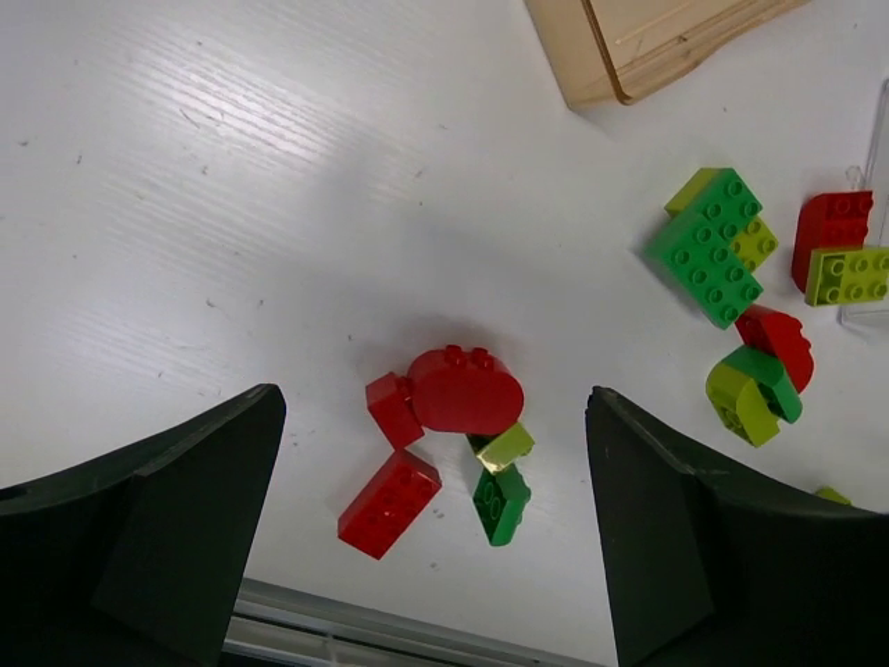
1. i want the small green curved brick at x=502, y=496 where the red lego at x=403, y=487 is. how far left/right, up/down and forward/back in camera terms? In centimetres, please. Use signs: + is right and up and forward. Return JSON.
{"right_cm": -5.8, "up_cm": 0.6, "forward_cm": -0.1}
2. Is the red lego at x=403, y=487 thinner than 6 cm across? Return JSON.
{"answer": true}
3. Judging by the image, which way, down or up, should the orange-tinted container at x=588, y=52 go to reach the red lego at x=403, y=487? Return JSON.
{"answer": "down"}
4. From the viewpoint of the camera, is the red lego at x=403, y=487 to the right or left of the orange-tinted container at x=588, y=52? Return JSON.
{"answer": "left"}
